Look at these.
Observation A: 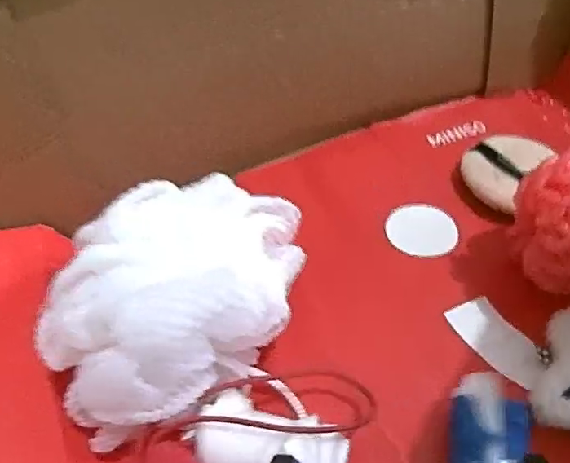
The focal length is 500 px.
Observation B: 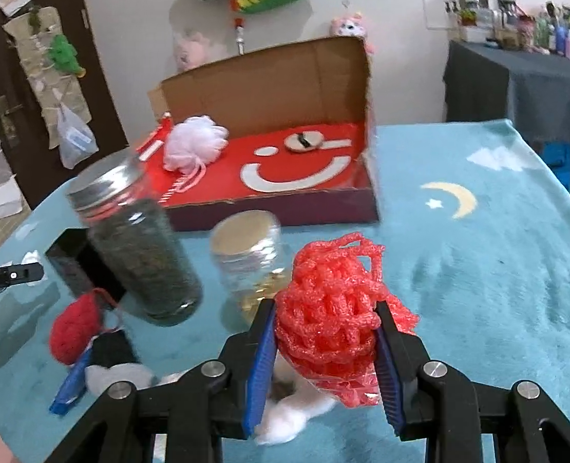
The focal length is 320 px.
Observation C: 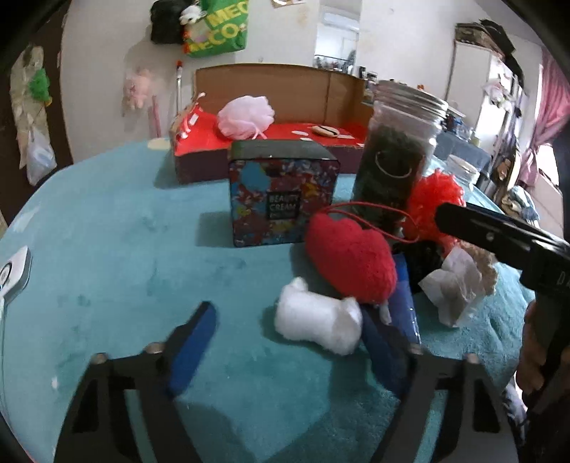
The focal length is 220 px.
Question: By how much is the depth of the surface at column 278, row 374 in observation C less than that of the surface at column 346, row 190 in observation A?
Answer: 0.141 metres

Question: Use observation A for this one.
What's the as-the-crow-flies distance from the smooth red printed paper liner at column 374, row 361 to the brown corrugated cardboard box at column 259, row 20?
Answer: 0.150 metres

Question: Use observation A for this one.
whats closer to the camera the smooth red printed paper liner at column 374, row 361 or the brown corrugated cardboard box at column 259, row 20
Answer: the smooth red printed paper liner

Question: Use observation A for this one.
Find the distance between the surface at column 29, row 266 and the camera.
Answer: 0.207 metres

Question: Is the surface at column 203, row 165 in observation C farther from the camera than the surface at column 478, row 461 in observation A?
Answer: yes

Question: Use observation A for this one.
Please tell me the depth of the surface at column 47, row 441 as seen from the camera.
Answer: 0.156 metres

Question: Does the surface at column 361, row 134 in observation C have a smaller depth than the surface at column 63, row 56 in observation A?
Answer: no

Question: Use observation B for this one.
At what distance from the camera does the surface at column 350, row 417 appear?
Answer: 0.147 metres

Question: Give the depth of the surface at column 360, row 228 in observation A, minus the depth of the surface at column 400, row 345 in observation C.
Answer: 0.149 metres

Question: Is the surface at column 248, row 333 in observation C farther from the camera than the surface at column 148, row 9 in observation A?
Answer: no

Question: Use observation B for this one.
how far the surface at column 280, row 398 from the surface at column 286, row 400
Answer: 0.012 metres

